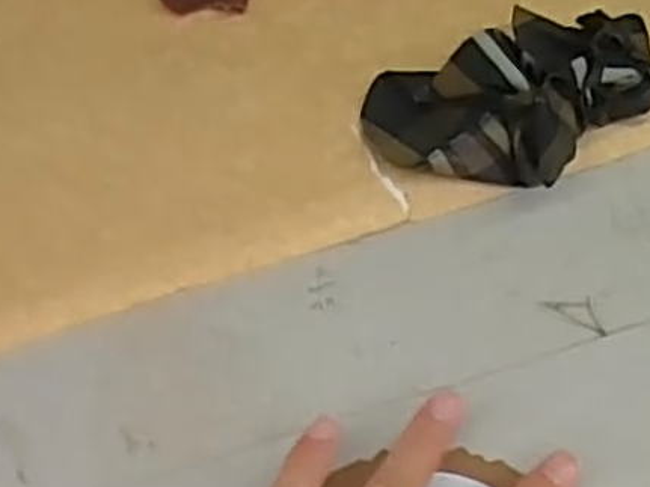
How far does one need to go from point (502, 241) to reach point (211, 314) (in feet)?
0.373

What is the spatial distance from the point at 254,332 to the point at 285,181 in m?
0.067

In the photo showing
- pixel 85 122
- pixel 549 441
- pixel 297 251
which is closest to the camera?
pixel 549 441

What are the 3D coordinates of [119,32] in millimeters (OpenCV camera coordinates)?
(-93, -95, 462)

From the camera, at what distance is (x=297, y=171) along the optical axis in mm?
408

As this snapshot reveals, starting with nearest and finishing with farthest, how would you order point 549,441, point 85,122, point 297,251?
1. point 549,441
2. point 297,251
3. point 85,122

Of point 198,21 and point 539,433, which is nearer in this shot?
point 539,433

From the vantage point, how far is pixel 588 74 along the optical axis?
38.5 centimetres

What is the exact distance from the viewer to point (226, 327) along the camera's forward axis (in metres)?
0.371

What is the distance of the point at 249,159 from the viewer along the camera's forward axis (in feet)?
1.354

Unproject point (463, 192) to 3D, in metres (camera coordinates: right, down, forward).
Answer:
(0.055, -0.020, 0.401)

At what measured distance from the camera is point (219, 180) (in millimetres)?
407

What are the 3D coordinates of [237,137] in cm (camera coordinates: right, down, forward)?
(-3.6, -4.3, 41.9)

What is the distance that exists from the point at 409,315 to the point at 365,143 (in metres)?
0.080

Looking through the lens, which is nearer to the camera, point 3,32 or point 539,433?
point 539,433

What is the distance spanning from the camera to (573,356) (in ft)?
1.182

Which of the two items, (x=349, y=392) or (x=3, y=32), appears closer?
(x=349, y=392)

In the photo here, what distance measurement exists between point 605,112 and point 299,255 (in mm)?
139

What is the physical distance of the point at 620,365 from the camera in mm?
358

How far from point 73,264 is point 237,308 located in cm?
6.6

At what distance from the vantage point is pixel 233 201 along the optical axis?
0.401 meters

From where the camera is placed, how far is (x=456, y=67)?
406 millimetres

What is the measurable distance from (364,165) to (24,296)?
13.9 centimetres
